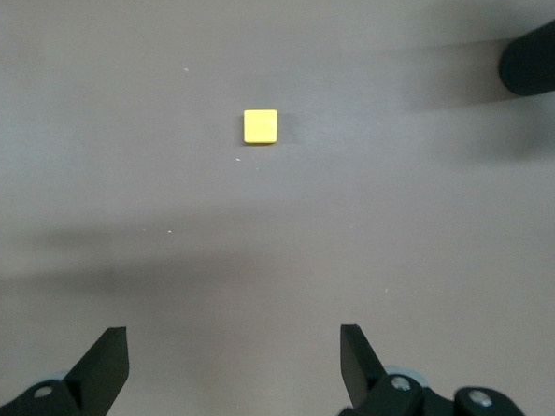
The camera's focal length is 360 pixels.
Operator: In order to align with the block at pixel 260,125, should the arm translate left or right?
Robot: Right
